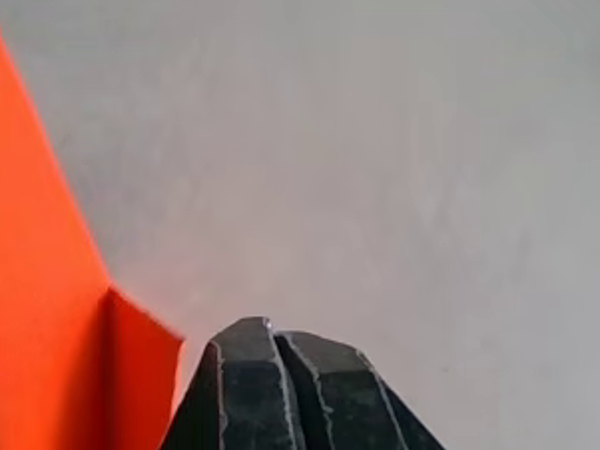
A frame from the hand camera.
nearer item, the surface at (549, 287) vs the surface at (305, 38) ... the surface at (549, 287)
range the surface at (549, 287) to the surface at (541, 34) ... 8.2 cm
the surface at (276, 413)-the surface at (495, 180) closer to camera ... the surface at (276, 413)
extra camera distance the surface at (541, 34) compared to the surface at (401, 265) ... 4.5 cm
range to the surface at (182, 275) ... 17.5 cm
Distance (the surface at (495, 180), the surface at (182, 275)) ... 8.1 cm
